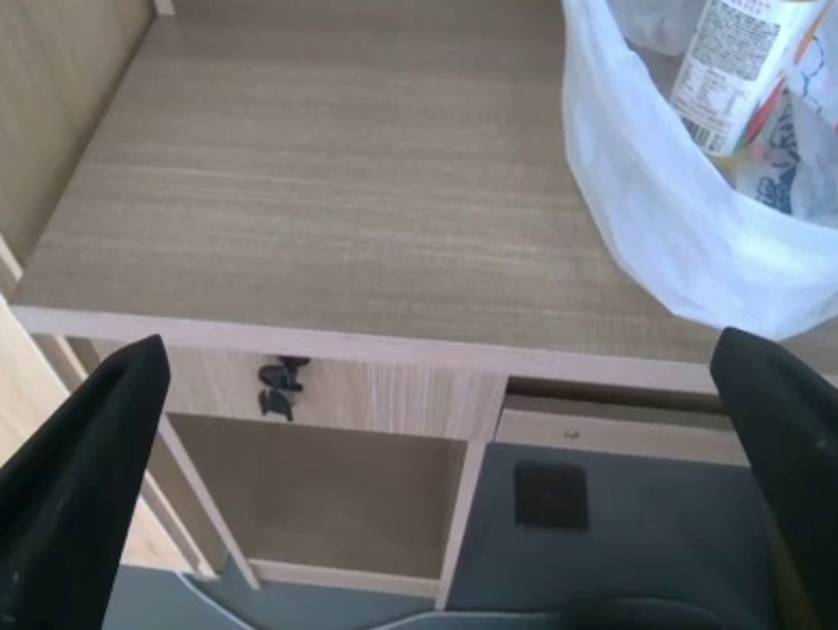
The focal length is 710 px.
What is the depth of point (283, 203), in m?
0.484
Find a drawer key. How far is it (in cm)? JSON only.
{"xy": [275, 373], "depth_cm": 46.3}
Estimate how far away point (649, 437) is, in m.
0.523
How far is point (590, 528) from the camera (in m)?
1.120
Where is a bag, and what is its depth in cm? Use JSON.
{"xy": [751, 254], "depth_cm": 35.0}
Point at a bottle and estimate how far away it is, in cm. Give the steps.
Position in the image: (758, 24)
Edge pixels: (695, 36), (783, 84)
Size in the image = sqrt((783 - 695)**2 + (84 - 36)**2) = 100 px
Real size ~ 6.3 cm
Distance from the camera = focal length * real size / size in the image = 710 * 6.3 / 100 = 44.7 cm
